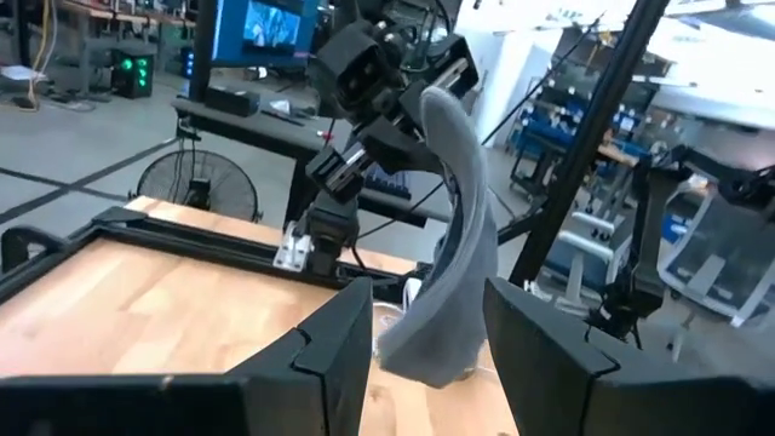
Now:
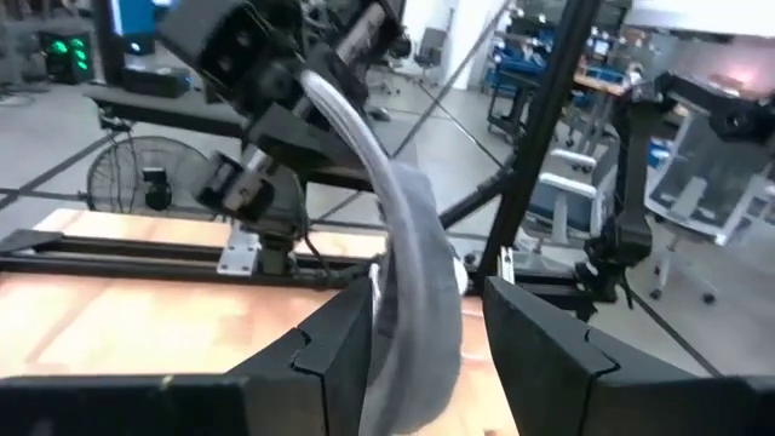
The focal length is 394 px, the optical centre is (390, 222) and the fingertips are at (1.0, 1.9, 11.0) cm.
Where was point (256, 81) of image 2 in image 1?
[370, 99]
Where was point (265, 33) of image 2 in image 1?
[384, 67]
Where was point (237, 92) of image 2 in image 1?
[355, 105]
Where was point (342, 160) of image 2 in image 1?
[422, 162]
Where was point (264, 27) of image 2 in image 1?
[384, 63]
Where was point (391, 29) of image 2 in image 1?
[469, 77]
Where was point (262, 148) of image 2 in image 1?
[365, 145]
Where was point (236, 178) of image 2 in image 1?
[338, 167]
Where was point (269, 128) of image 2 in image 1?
[373, 132]
